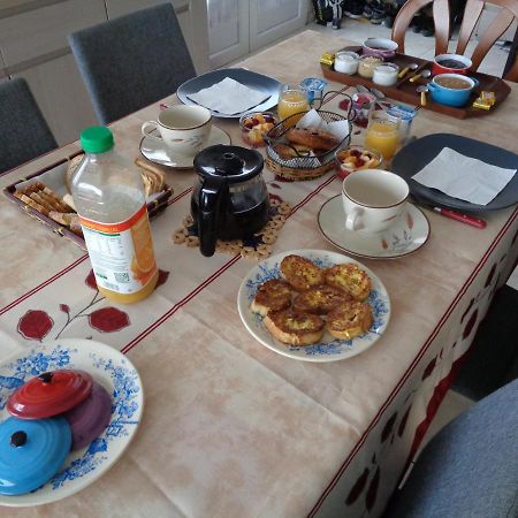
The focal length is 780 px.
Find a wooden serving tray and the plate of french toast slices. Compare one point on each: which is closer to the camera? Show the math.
Wooden serving tray: pixel (411, 92), depth ≈ 169.9 cm
Plate of french toast slices: pixel (313, 305), depth ≈ 114.5 cm
Compare the depths: 114.5 < 169.9
Closer to the camera: plate of french toast slices
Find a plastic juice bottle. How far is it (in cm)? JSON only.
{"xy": [113, 219], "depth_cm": 109.8}
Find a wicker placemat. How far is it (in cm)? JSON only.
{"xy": [245, 244], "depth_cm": 127.6}
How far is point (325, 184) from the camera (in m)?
1.42
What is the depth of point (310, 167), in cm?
141.5
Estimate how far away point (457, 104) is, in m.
1.65
